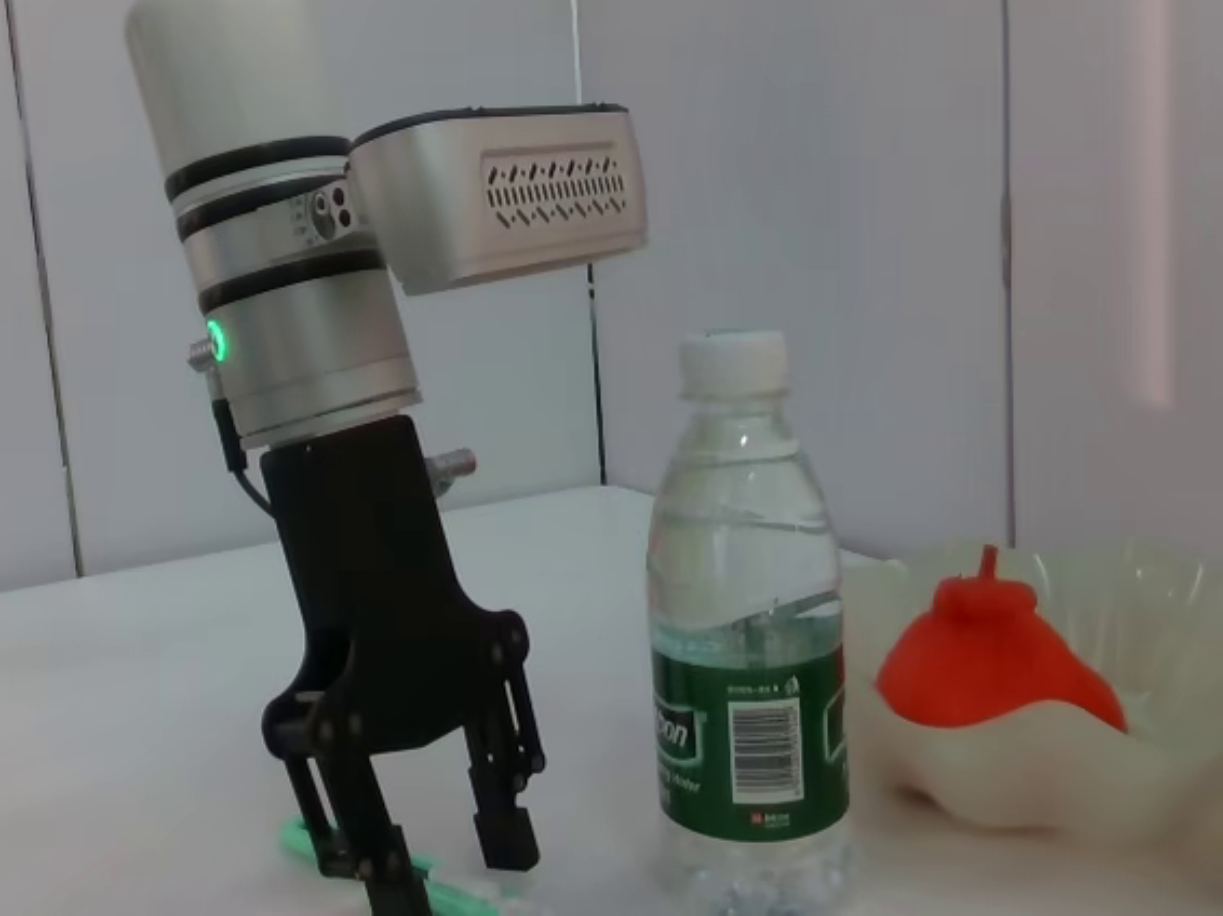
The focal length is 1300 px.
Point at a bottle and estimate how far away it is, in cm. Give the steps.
Pixel: (744, 603)
Opposite edges: (652, 628), (842, 621)
Size in the image = √((842 - 652)² + (628 - 621)²) = 190 px
True size ≈ 5.7 cm
Distance = focal length · true size / size in the image = 1300 · 5.7 / 190 = 39.0 cm
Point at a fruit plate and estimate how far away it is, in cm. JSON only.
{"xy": [1139, 612], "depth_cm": 55.1}
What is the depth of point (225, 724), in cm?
59.1
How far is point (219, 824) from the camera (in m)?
0.491
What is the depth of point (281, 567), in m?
0.861
